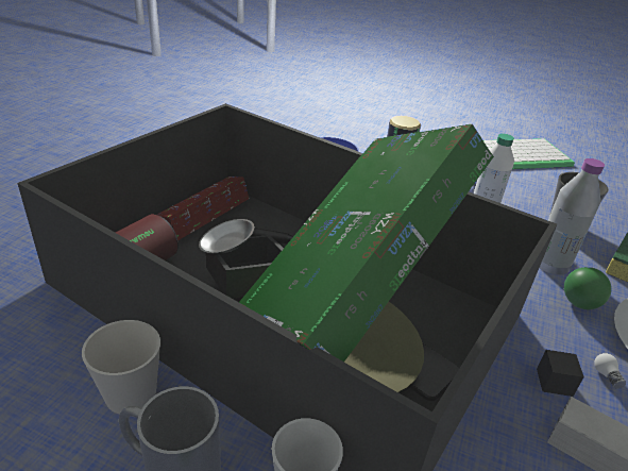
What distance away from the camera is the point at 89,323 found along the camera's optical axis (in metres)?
0.736

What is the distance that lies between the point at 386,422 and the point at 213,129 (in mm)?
654

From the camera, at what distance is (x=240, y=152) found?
1003 mm

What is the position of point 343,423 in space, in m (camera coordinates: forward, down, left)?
(0.519, 0.184, -0.029)

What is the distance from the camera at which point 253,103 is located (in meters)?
1.443

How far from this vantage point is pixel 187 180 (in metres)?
0.961

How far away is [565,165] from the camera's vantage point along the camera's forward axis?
4.149ft

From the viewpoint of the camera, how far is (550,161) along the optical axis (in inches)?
49.52

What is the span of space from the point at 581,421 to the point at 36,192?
72.0 cm

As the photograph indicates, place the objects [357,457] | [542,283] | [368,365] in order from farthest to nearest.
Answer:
[542,283], [368,365], [357,457]

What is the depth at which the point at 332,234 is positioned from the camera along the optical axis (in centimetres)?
61.8

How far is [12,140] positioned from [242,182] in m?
0.556

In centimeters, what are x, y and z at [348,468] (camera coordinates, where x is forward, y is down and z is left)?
(54.9, 24.2, -3.5)

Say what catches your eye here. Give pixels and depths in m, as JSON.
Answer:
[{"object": "ball", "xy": [588, 288], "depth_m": 0.804}, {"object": "bowl", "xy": [226, 236], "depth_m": 0.782}, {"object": "box", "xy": [368, 236], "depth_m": 0.559}, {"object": "block", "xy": [603, 443], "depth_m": 0.587}]

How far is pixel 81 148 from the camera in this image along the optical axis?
1.157 meters

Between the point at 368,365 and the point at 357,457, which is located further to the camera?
the point at 368,365

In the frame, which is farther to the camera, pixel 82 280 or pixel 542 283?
pixel 542 283

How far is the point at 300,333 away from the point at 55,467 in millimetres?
306
